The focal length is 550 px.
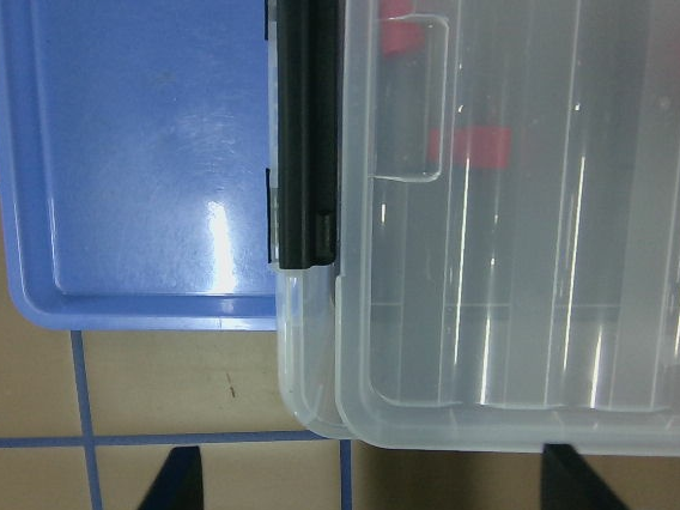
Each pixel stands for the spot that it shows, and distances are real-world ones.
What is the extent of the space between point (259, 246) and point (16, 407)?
27.6 cm

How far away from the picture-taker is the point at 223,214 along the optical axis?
0.474 m

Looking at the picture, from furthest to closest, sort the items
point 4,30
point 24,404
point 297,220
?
point 24,404, point 4,30, point 297,220

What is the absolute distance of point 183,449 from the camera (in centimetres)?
14.0

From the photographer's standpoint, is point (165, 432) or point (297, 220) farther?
point (165, 432)

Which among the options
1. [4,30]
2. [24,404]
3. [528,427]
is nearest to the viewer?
[528,427]

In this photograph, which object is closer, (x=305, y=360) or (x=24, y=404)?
(x=305, y=360)

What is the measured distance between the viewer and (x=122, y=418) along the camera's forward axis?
51.2 cm

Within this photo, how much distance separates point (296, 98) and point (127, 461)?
401mm

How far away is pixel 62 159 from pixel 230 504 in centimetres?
34.9

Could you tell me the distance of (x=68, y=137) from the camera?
463 mm

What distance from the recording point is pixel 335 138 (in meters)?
0.300

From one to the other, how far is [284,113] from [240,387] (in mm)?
297

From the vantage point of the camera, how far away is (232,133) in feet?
1.515

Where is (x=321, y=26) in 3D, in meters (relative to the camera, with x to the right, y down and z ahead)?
(-0.010, -0.119, 0.287)

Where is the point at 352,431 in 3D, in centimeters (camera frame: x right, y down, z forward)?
(0.7, 10.2, 32.0)

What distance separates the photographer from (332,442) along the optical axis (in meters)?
0.513

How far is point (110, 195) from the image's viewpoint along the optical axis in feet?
1.547

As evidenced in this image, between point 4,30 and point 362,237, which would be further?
point 4,30

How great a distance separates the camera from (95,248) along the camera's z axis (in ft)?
1.575

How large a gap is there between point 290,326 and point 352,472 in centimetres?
26.7

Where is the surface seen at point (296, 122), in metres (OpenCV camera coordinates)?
(-0.023, -0.070, 0.290)

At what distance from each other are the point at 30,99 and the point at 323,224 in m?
0.309
